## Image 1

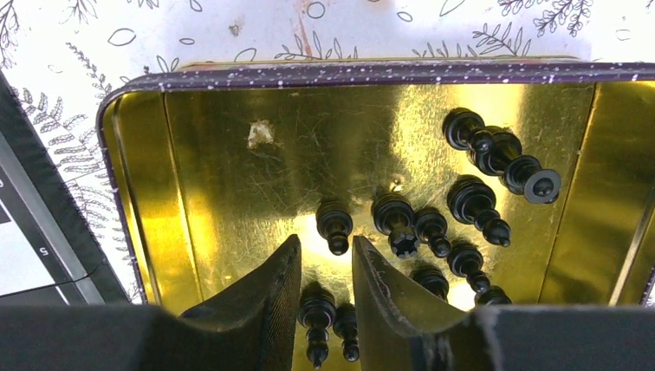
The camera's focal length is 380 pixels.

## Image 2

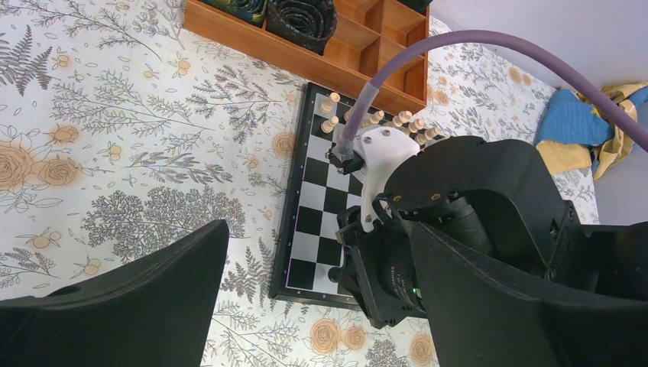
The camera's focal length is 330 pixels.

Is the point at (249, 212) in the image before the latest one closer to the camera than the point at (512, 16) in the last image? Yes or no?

yes

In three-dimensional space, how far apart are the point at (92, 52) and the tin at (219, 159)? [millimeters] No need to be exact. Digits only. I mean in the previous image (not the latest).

60

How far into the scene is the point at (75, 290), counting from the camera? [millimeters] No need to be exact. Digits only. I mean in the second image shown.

72

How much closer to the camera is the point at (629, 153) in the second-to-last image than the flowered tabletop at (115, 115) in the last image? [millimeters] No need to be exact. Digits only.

215

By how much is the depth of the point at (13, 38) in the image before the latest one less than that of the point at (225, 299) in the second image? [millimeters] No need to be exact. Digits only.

211

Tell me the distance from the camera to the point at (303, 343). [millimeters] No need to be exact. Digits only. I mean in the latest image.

374

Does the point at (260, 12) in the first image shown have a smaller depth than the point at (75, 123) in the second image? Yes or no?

yes

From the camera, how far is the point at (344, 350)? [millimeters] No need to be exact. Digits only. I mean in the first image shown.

175

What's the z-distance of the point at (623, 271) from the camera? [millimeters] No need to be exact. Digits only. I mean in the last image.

143

